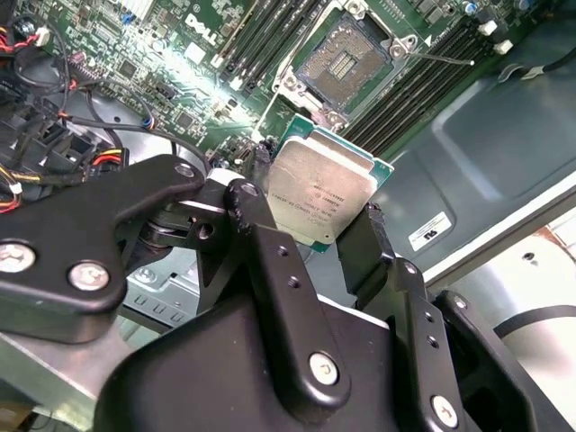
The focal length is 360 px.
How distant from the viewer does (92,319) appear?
60 millimetres

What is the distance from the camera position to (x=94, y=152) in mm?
272

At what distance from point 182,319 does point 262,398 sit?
0.305m

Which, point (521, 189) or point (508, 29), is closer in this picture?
point (521, 189)

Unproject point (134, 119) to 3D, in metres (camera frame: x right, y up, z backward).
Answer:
(-0.137, 0.085, -0.318)

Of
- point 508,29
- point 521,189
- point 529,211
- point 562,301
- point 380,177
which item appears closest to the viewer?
point 380,177

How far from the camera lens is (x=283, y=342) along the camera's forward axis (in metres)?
0.066

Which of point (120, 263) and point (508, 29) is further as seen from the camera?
point (508, 29)

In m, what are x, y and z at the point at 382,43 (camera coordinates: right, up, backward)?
(0.073, 0.131, -0.271)

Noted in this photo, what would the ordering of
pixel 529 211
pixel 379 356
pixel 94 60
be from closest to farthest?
1. pixel 379 356
2. pixel 529 211
3. pixel 94 60

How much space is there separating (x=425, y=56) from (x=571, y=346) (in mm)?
282

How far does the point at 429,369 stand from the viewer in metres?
0.078

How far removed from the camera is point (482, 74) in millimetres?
284

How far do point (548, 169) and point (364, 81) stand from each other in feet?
0.486

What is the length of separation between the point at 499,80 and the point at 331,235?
8.44 inches

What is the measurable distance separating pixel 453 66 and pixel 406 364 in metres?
0.271

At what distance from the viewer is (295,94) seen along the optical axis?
288 mm

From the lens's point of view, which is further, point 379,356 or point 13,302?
point 379,356

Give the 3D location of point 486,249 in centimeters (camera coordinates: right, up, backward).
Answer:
(11.0, -2.0, -19.5)

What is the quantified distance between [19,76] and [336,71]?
0.810ft

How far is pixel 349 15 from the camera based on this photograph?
260 mm

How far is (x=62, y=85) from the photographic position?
0.936ft

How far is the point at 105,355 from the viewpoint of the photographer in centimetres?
6.3
